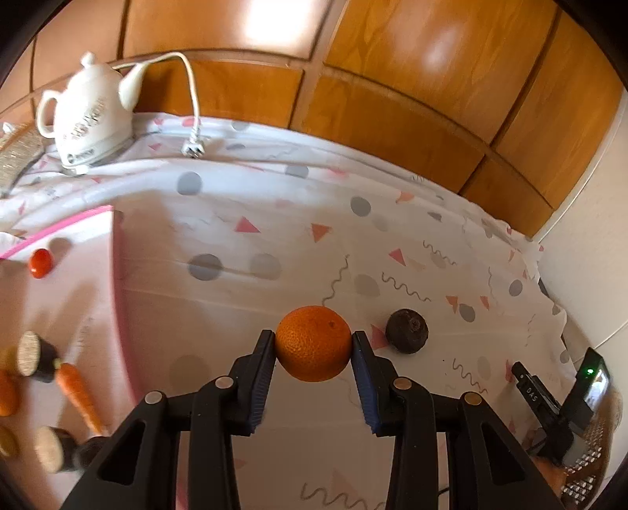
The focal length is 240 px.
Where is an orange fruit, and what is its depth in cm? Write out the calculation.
Pixel: (313, 337)
Edge pixels: (275, 343), (351, 343)
Apparent size = 351 - 275 = 76 px
Real size ≈ 3.4 cm
Distance = focal length · real size / apparent size = 240 · 3.4 / 76 = 10.7 cm
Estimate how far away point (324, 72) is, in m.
0.29
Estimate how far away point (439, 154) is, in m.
0.39
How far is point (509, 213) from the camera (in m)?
0.47
